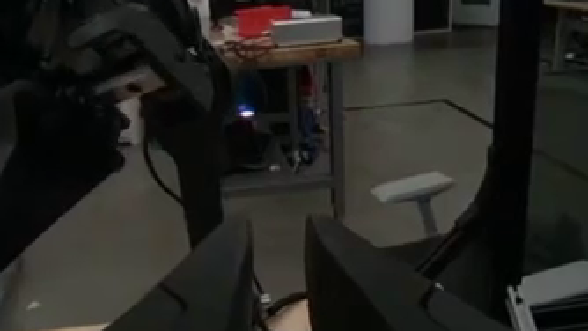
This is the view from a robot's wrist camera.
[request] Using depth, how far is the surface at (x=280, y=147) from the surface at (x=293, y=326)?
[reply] roughly 2.65 meters
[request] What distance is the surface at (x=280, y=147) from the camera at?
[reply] roughly 3.49 meters
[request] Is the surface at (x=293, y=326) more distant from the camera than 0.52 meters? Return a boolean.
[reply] true
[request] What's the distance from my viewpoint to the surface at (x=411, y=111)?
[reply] roughly 4.97 meters
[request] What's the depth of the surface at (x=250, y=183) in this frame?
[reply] roughly 2.97 meters
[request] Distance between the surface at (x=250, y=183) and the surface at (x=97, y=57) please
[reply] roughly 2.75 meters
